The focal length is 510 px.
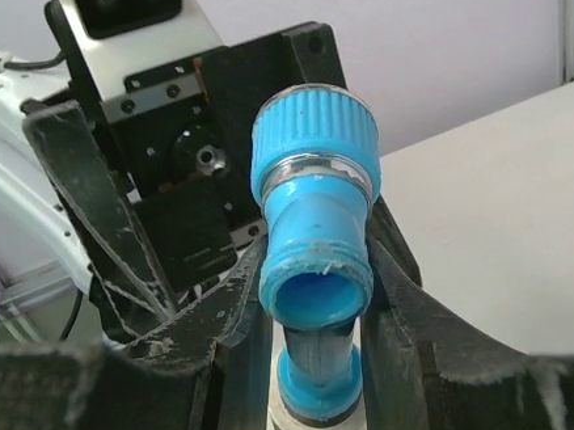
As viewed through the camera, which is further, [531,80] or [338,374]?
[531,80]

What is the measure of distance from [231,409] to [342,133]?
0.087m

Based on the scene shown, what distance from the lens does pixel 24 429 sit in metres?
0.033

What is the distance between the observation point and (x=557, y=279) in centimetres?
49.7

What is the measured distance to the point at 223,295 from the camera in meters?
0.102

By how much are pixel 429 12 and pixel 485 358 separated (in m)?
0.812

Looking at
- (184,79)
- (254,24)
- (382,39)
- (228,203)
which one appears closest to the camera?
(184,79)

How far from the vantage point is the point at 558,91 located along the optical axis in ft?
2.679

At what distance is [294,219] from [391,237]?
3.78 inches

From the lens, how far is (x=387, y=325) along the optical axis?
3.45 inches

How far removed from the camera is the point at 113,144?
0.690ft

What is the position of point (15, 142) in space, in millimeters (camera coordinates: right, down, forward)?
(-206, -56, 401)

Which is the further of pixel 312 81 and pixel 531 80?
pixel 531 80

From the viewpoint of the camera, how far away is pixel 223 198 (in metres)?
0.234

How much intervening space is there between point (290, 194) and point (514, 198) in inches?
22.38

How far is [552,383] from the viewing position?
33mm

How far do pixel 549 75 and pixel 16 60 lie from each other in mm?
858

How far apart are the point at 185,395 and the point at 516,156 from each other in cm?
73.4

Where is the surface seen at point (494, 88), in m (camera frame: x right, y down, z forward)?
(0.370, -0.225, 0.874)

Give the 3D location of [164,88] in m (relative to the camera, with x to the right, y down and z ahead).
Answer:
(-0.050, -0.052, 0.211)

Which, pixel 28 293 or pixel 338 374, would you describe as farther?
pixel 28 293

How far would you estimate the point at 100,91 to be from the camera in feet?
0.667

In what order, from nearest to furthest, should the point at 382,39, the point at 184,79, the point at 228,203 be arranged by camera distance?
the point at 184,79
the point at 228,203
the point at 382,39
